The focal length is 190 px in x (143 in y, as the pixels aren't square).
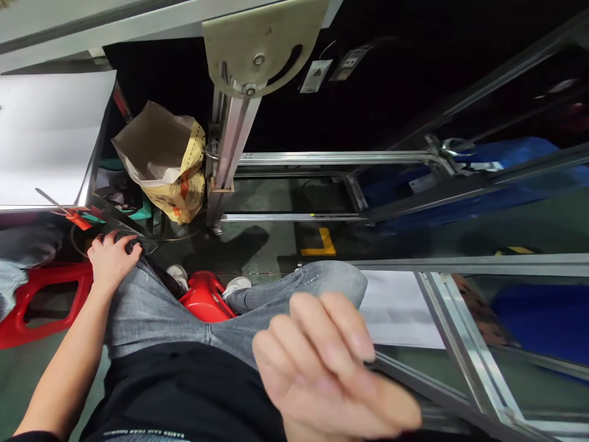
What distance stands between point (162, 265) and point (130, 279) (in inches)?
27.30

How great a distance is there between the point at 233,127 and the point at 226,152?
73 mm

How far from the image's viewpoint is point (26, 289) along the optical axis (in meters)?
0.354

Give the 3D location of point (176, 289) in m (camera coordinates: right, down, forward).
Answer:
(-0.355, 0.310, 0.561)

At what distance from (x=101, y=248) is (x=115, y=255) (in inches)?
1.90

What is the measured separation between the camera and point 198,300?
487 millimetres

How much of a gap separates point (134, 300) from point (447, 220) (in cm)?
161.2

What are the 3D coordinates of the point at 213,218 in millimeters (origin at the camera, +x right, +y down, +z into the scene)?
(-317, -10, 798)

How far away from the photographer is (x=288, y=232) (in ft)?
4.005

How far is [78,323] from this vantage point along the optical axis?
0.214 m

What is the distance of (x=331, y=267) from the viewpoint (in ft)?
1.745

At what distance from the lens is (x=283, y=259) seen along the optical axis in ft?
3.849

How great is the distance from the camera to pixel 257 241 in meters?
1.135

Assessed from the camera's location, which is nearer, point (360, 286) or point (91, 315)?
point (91, 315)

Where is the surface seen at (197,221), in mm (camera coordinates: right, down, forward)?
(-498, 5, 1015)

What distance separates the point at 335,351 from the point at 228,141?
36.9 centimetres

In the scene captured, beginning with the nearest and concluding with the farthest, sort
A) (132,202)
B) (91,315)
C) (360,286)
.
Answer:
(91,315), (360,286), (132,202)

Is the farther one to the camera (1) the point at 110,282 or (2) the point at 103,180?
(2) the point at 103,180

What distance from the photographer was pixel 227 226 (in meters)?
1.083

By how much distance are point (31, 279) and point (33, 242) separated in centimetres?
24.0

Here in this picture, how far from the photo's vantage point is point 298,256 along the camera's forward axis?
1.217 m

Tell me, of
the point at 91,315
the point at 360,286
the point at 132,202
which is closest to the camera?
the point at 91,315
